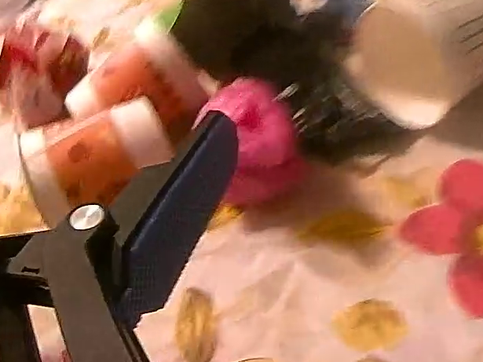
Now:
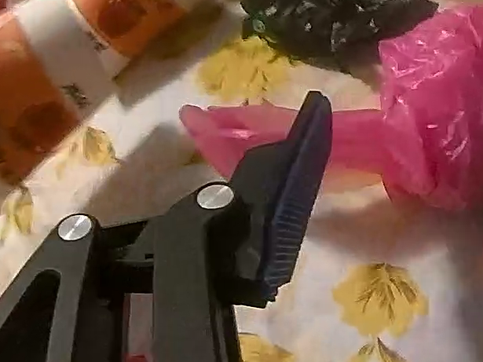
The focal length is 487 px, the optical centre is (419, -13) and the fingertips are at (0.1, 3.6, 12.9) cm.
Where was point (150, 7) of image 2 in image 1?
[163, 102]
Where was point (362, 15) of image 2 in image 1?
[345, 121]
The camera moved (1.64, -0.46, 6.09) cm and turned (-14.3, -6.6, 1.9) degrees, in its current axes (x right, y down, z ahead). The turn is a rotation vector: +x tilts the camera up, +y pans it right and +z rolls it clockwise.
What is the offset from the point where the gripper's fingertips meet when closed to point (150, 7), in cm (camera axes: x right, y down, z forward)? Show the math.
In image 1: (163, 102)
Lens distortion: significant, but it mostly cancels in the depth
Without the rotation = (163, 102) rotated by (14.3, 6.6, -1.9) degrees = (238, -17)
Shift in x = 238 - 150 = 88 px
Pixels from centre = 238 - 419 = -181 px
Depth = (focal length × move right - pixels from centre × move ahead) / shift = (487 × 1.64 - (-181) × 6.09) / 88 = (798.68 - (-1102.29)) / 88 = 1900.97 / 88 = 21.6 cm
Right of the camera ≈ -13.4 cm
Down from the camera ≈ 1.0 cm
Offset = (right, down, depth) - fingertips = (-13.4, 1.0, 21.6) - (0.1, 3.6, 12.9) = (-13.5, -2.6, 8.7) cm
Between the fingers? no
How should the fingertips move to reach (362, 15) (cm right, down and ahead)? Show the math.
In image 1: (345, 121)
Lens distortion: small
Without the rotation = (345, 121) rotated by (14.3, 6.6, -1.9) degrees = (406, -3)
Shift in x = 406 - 362 = 44 px
Pixels from centre = 406 - 419 = -13 px
Depth = (focal length × move right - pixels from centre × move ahead) / shift = (487 × 1.64 - (-13) × 6.09) / 44 = (798.68 - (-79.17)) / 44 = 877.85 / 44 = 20.0 cm
Right of the camera = (x - centre x) × depth / focal length = (362 - 419) × 20.0 / 487 = -2.3 cm
Down from the camera = (y - centre y) × depth / focal length = (15 - (-13)) × 20.0 / 487 = 1.1 cm
Offset = (right, down, depth) - fingertips = (-2.3, 1.1, 20.0) - (0.1, 3.6, 12.9) = (-2.4, -2.5, 7.1) cm
Between the fingers? no
